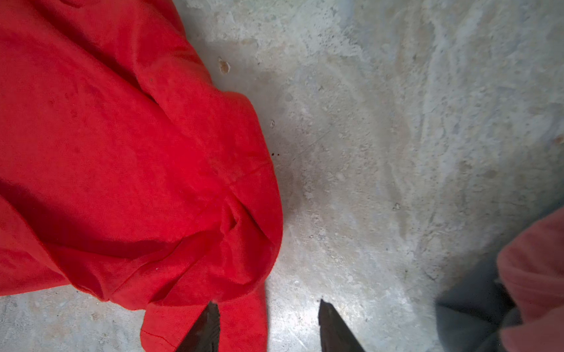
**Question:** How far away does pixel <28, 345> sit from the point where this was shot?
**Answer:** 21.4 centimeters

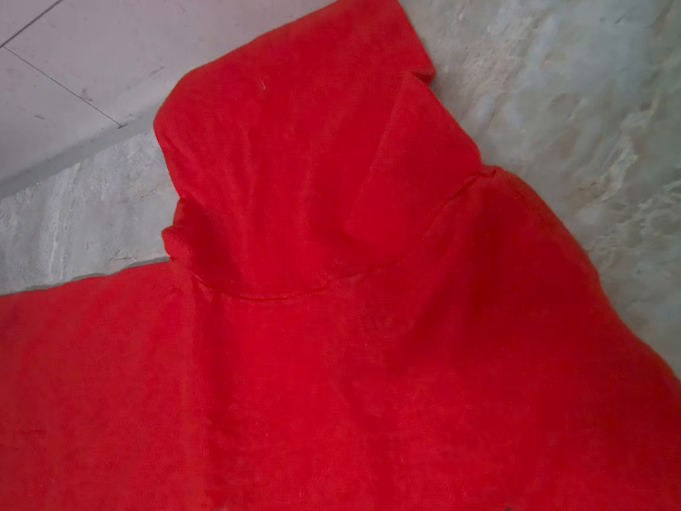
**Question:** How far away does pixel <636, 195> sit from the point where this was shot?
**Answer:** 15.3 centimeters

